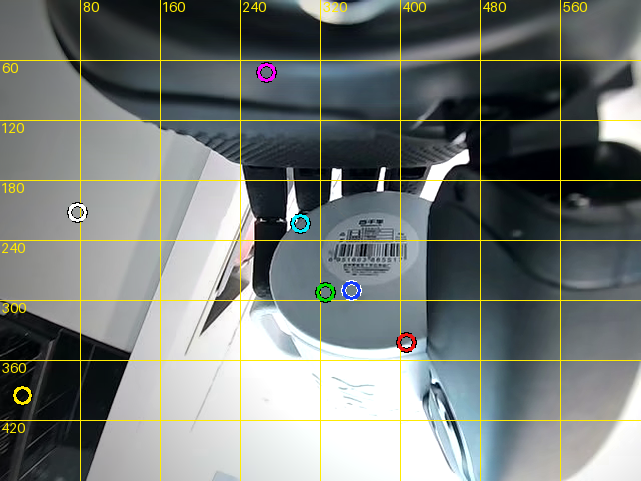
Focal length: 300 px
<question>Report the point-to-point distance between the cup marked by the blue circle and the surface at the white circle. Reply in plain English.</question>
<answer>The 3D distance between the cup marked by the blue circle and the surface at the white circle comes to 40.7 cm.</answer>
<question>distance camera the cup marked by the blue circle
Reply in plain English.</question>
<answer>The cup marked by the blue circle lies at roughly 8.4 cm from the camera.</answer>
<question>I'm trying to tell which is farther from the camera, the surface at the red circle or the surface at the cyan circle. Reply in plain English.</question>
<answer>Measured from the camera, the farther of the surface at the red circle and the surface at the cyan circle is the surface at the cyan circle.</answer>
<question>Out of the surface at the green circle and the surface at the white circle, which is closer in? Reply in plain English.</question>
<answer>Of the surface at the green circle and the surface at the white circle, the one in front from the camera's view is the surface at the green circle.</answer>
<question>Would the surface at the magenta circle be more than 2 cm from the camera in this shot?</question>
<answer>yes</answer>
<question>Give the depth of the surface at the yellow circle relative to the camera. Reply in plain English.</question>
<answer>In this image, the depth of the surface at the yellow circle is roughly 39.9 cm.</answer>
